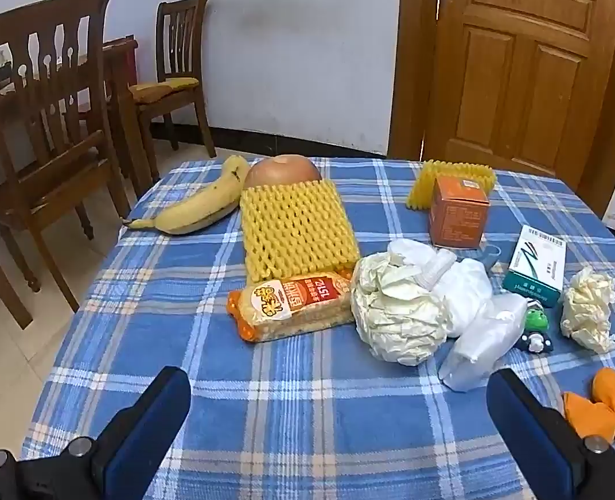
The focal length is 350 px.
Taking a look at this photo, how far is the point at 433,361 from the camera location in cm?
20.7

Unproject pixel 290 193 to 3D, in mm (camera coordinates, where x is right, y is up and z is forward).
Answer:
(-13, 44, 273)

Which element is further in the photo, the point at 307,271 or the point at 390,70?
the point at 390,70

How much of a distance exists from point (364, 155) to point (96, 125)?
3.647ft

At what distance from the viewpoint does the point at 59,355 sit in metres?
0.21

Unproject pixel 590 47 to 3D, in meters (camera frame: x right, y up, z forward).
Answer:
(1.097, 0.845, 0.894)

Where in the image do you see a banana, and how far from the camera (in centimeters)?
(199, 210), 31.2 centimeters

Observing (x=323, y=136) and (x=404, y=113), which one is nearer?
(x=404, y=113)

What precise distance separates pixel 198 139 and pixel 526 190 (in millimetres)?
1922

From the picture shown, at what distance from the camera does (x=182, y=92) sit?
4.945ft

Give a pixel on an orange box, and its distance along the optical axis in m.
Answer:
(458, 213), 0.277 m

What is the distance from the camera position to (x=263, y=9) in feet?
4.40

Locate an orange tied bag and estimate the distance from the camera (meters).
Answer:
(610,414), 0.139 meters

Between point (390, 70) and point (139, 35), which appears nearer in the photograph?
point (390, 70)

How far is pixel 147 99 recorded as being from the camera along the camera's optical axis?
137.3cm

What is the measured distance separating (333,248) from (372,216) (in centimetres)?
10.3

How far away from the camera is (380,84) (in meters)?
1.31

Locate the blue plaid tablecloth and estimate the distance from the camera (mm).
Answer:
[323,440], 170 mm

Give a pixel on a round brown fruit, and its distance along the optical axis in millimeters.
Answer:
(283,170), 291 millimeters

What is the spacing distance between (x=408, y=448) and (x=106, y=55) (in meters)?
1.29

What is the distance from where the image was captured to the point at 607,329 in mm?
190

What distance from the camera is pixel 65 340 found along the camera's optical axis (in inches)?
8.80

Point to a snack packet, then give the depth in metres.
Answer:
(291, 311), 0.221 metres
